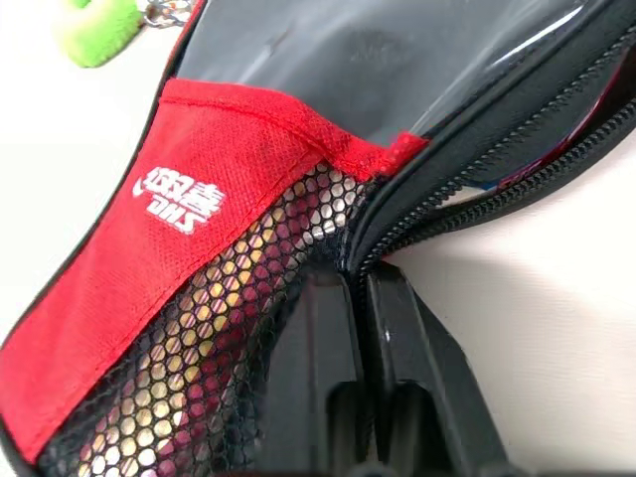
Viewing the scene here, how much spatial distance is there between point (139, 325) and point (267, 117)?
6.4 centimetres

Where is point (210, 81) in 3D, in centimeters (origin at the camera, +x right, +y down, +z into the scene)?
(-3.5, -5.3, 13.1)

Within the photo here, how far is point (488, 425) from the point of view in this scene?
5.6 centimetres

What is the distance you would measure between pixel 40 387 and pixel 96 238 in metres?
0.047

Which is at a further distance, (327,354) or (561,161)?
(561,161)

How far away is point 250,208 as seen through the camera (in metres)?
0.100

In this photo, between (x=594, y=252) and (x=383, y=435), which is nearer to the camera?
(x=383, y=435)

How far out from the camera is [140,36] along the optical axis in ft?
0.768

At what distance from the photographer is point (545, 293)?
3.48 inches

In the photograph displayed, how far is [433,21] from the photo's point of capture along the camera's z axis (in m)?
0.105

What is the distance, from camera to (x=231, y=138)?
0.356ft

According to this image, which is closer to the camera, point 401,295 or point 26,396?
point 401,295

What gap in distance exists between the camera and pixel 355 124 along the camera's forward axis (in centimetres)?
10.3

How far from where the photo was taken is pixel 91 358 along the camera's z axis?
0.102m

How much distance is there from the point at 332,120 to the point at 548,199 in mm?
56

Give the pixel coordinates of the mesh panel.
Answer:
[229, 328]

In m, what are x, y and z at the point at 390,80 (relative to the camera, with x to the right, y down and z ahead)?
(0.021, -0.042, 0.104)

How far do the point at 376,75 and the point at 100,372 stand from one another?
0.107 metres
